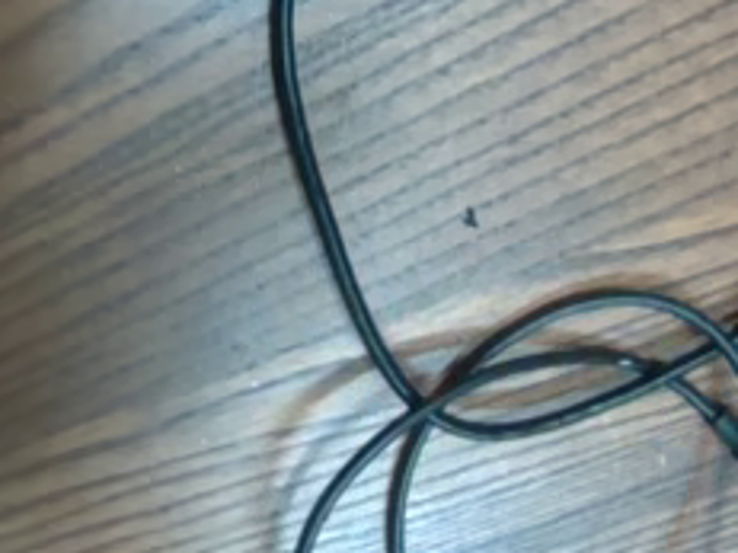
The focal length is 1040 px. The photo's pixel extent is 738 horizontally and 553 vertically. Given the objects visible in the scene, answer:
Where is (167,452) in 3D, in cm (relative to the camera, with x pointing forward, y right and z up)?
(26.3, -5.1, -4.4)

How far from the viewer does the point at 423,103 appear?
9.75 inches

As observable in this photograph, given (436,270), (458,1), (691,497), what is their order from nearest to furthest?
(458,1)
(436,270)
(691,497)

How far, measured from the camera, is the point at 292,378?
264 mm

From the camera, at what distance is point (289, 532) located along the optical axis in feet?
0.92

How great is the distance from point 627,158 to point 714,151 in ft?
0.07

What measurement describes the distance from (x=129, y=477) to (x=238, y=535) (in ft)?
0.11

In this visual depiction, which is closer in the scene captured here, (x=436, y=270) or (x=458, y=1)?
(x=458, y=1)

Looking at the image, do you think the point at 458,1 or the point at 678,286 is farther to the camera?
the point at 678,286

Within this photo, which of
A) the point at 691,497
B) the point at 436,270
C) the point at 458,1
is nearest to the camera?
the point at 458,1

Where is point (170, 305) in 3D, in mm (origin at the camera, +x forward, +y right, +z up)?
(250, -48, -7)

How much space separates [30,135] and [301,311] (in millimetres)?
78

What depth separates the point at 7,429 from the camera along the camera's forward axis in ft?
0.82

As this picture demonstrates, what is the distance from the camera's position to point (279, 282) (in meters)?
0.26

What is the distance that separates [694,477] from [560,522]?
4.0cm

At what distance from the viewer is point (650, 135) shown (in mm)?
264

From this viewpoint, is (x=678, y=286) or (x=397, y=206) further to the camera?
(x=678, y=286)

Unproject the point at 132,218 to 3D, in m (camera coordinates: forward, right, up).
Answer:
(0.240, -0.056, 0.014)

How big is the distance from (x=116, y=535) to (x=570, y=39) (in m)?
0.17

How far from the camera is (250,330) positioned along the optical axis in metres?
0.26

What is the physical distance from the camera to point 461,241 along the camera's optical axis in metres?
0.26

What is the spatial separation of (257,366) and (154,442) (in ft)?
0.11

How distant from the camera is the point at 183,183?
24.0cm
